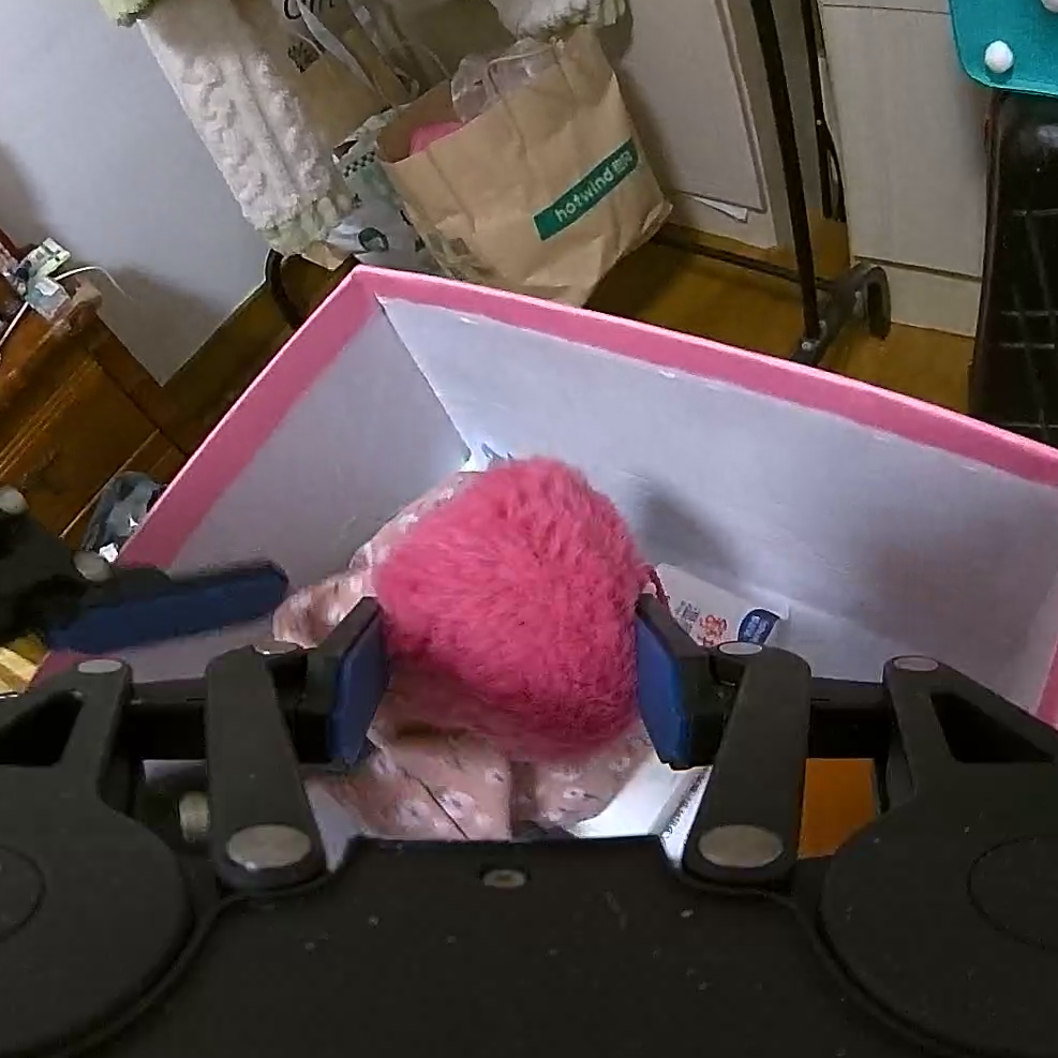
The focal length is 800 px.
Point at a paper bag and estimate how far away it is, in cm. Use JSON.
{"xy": [535, 194], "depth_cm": 92.6}
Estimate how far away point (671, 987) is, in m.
0.045
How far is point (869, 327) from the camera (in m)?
1.035
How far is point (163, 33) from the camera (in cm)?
64.7
